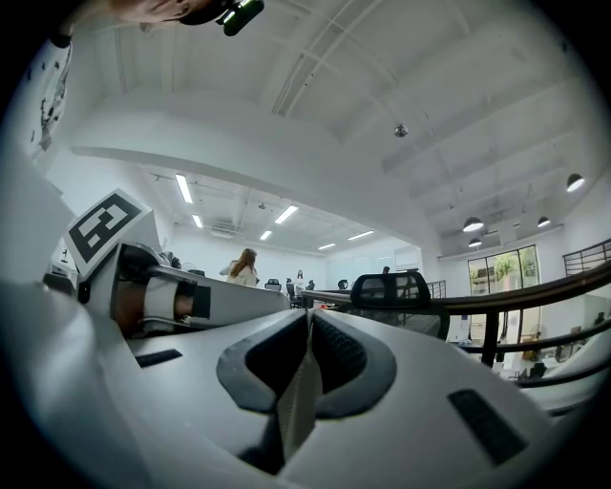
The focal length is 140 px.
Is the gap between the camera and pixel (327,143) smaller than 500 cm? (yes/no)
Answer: yes
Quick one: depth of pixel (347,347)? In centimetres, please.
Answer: Approximately 6.7 cm.
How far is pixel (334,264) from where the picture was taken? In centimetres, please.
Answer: It's 579.2 cm away.
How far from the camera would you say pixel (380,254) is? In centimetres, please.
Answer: It's about 489.9 cm away.
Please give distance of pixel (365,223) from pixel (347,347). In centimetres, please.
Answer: About 273.9 cm.
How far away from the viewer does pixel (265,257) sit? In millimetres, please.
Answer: 5750 mm.
